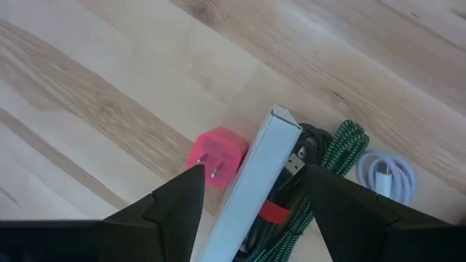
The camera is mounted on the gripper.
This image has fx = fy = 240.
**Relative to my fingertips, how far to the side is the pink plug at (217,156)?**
left 2.2 cm

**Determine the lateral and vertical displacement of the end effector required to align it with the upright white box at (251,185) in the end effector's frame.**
left 0.3 cm; down 0.5 cm

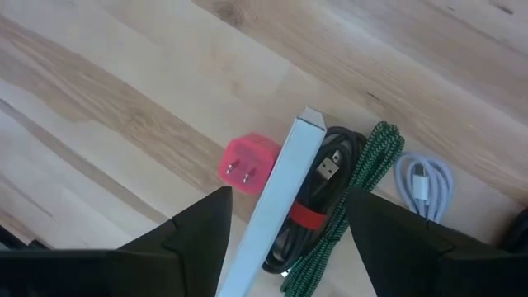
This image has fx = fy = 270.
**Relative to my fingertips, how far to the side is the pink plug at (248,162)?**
left 2.2 cm

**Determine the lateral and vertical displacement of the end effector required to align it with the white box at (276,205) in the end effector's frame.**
left 0.5 cm; down 1.6 cm

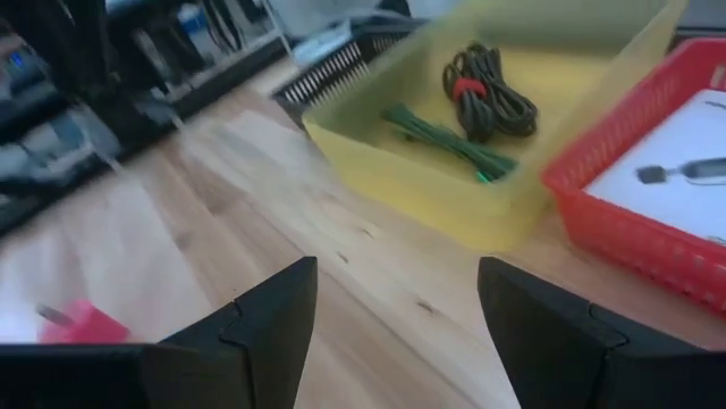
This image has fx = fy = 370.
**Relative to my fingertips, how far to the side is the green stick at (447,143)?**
right 5.5 cm

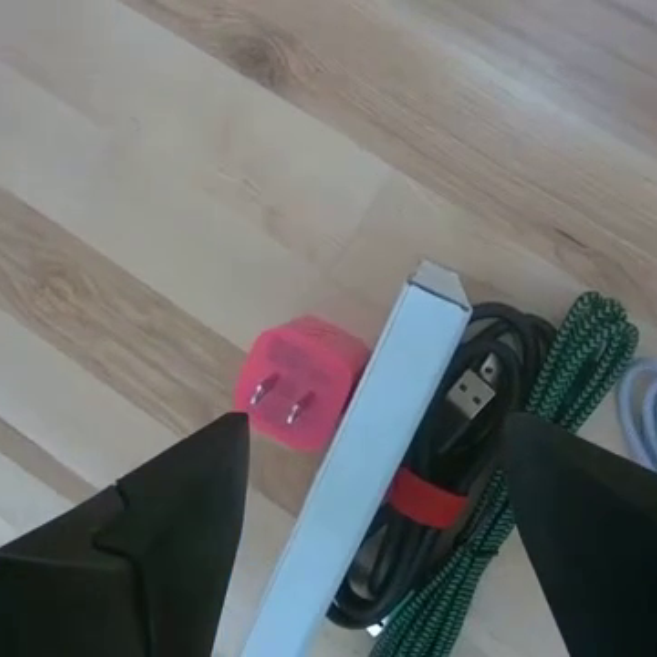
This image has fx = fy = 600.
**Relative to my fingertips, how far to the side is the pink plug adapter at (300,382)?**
left 1.7 cm

